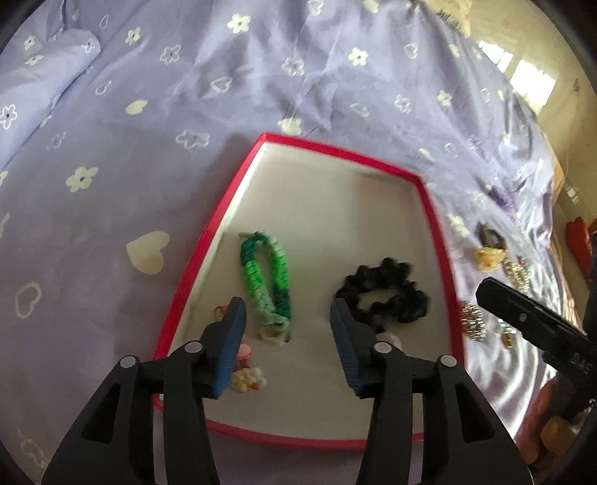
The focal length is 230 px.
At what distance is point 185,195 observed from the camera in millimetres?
194

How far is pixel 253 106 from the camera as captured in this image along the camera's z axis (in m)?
0.303

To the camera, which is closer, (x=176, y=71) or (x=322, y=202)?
(x=322, y=202)

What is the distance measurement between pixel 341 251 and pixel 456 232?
0.627 ft

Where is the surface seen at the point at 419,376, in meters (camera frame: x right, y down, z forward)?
(0.047, 0.047, 0.062)

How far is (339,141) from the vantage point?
30.4cm

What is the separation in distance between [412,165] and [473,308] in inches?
8.99

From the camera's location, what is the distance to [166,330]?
11.7cm

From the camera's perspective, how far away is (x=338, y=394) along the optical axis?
12.9 centimetres

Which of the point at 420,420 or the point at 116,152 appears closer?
the point at 420,420

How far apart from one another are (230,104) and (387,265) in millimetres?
305

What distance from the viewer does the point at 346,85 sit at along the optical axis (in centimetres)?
36.0

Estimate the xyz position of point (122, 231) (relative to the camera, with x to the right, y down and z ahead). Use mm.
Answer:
(-139, -12, 159)

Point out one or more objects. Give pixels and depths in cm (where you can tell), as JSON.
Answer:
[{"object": "red tray", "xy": [190, 270], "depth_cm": 14.3}, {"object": "green braided bracelet", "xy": [266, 278]}]

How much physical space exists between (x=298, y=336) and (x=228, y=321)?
0.072 m

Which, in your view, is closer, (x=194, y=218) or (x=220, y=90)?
(x=194, y=218)

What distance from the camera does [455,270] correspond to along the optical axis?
0.705 ft

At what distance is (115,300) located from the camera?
0.128 metres
